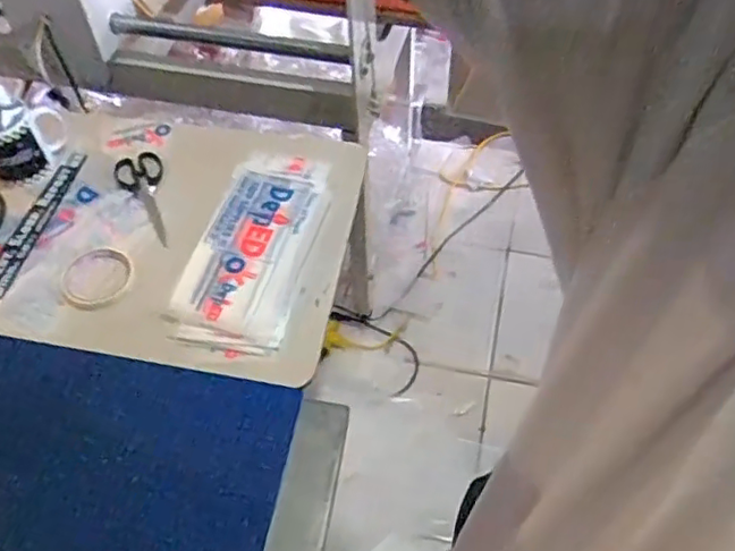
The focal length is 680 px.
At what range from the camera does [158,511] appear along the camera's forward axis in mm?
687

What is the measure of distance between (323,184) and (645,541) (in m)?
0.733

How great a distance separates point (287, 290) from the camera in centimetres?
83.3

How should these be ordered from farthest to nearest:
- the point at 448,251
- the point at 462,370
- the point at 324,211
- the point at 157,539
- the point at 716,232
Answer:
the point at 448,251 → the point at 462,370 → the point at 324,211 → the point at 157,539 → the point at 716,232

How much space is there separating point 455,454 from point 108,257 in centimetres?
92.5

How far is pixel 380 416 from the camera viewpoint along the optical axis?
60.40 inches

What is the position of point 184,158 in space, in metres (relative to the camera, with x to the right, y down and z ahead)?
(-0.261, -0.168, 0.968)

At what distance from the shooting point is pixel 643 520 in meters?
0.237

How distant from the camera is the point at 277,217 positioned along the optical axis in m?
0.892

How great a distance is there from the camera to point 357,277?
1.693 metres

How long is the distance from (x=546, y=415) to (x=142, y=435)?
0.511 metres

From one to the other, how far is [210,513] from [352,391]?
88.8cm

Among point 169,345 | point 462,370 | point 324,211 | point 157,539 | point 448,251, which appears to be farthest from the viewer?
point 448,251

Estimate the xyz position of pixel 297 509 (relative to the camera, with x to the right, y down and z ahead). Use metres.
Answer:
(-0.059, 0.198, 0.573)

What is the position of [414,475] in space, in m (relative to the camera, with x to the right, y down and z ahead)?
(0.103, 0.437, 1.482)

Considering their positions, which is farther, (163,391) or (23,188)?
(23,188)

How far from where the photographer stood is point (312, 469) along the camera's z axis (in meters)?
0.590

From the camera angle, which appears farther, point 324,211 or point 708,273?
point 324,211

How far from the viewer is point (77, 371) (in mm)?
686

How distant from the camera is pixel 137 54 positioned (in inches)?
47.41

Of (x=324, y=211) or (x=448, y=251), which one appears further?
(x=448, y=251)

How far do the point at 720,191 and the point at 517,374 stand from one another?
1493mm

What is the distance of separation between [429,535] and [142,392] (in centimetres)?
92.7
